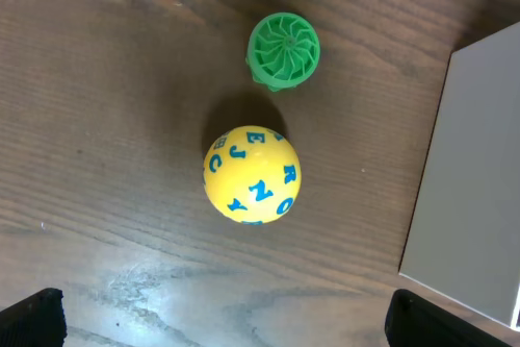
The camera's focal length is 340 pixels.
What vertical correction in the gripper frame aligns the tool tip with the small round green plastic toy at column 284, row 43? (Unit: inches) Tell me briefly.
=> Move 2.3 in up.
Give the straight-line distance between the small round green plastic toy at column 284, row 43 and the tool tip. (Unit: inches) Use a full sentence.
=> From the end effector fingertips to the small round green plastic toy at column 284, row 43 it is 7.9 in.
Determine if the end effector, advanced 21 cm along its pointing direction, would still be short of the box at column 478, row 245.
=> no
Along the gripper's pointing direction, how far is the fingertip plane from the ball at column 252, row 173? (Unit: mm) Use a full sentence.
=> The forward offset of the ball at column 252, row 173 from the gripper's fingertips along the gripper's axis is 112 mm.
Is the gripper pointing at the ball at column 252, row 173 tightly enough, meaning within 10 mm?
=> no
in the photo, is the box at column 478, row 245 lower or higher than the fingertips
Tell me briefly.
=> In the photo, the box at column 478, row 245 appears higher than the fingertips.
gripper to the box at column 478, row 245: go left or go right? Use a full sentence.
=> The box at column 478, row 245 is positioned to the gripper's right.
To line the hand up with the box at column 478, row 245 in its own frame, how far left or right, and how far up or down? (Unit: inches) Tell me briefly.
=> The gripper should go 6.2 in right and 1.9 in down.
